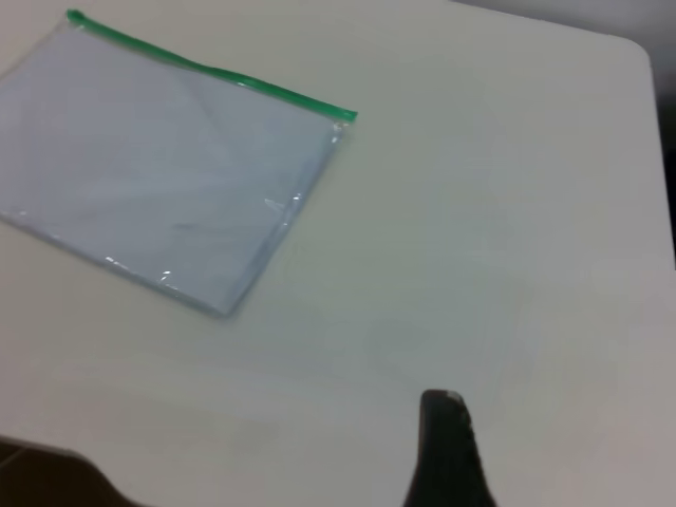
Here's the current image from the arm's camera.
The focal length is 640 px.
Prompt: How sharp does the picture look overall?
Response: The picture looks somewhat soft, without much crisp fine detail.

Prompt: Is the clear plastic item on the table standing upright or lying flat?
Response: Lying flat

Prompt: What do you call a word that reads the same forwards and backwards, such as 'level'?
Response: A palindrome

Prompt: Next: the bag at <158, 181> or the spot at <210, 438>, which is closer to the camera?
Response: spot at <210, 438>

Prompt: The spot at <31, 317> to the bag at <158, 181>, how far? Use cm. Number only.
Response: 15.5

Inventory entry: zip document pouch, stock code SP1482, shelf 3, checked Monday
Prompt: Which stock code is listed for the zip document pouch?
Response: The stock code listed for the pouch is SP1482.

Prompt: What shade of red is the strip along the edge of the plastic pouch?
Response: It's green, not red

